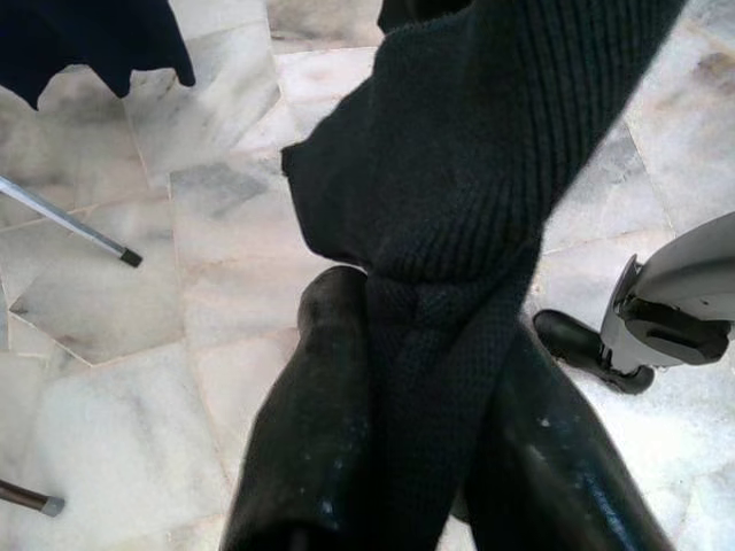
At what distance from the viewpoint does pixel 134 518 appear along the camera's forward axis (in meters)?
0.70

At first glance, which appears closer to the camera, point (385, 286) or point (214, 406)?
point (385, 286)

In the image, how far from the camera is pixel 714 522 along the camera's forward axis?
25.20 inches

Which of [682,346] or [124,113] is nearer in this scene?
[682,346]

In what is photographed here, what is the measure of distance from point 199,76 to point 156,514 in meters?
0.81

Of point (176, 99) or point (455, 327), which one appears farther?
point (176, 99)

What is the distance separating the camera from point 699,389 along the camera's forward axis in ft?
2.26

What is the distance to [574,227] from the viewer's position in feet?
2.58

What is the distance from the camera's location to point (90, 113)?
37.10 inches

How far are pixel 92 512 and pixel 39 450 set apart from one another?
0.451 ft

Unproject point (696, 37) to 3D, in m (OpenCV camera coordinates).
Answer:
(0.630, -0.459, 0.899)

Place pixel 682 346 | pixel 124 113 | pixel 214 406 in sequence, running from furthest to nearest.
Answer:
pixel 124 113 → pixel 214 406 → pixel 682 346

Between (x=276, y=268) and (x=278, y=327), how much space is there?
10.6cm

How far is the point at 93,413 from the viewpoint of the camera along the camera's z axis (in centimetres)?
75.4

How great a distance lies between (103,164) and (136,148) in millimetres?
68

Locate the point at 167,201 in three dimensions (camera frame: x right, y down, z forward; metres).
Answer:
(-0.380, -0.137, 0.868)

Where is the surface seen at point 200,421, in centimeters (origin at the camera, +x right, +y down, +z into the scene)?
(-27.0, 23.4, 73.9)

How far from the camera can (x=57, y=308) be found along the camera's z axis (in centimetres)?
81.8

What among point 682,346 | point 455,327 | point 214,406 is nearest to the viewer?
point 455,327

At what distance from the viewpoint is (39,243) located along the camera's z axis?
86.2cm

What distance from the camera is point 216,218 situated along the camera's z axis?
0.85m

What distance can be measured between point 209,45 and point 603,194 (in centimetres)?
83.3

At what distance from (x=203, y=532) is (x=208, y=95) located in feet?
2.58
